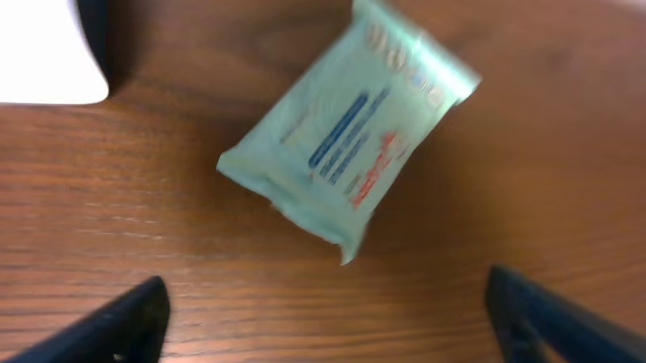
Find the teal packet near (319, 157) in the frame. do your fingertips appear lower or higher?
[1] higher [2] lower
[2]
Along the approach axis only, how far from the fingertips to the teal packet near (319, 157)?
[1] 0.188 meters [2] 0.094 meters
[2]
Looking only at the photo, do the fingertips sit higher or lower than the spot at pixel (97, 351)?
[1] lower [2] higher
[2]
